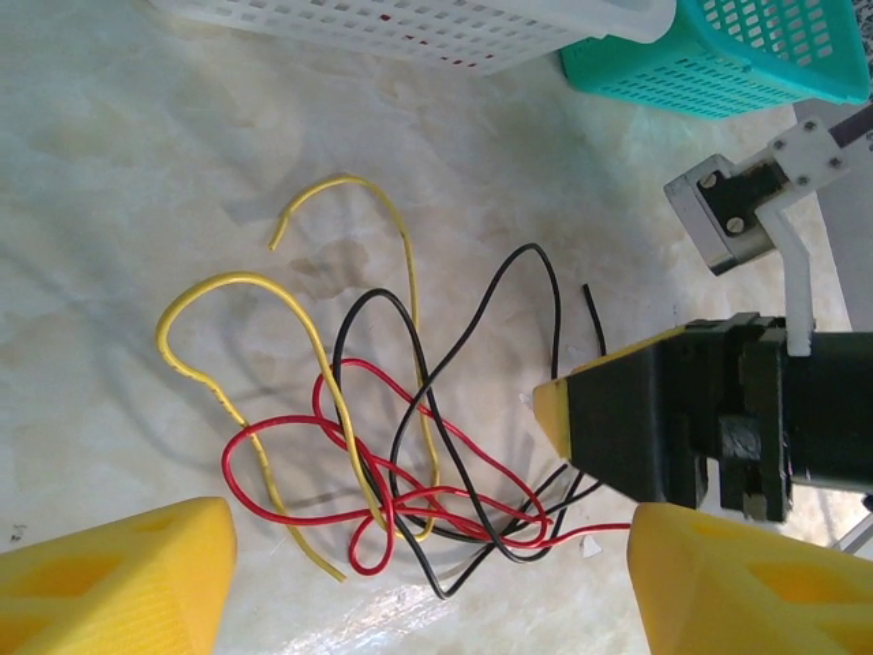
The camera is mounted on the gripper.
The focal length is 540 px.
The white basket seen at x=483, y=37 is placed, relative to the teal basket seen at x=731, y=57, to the left in this shot.
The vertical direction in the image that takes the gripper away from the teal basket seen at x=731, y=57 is down.
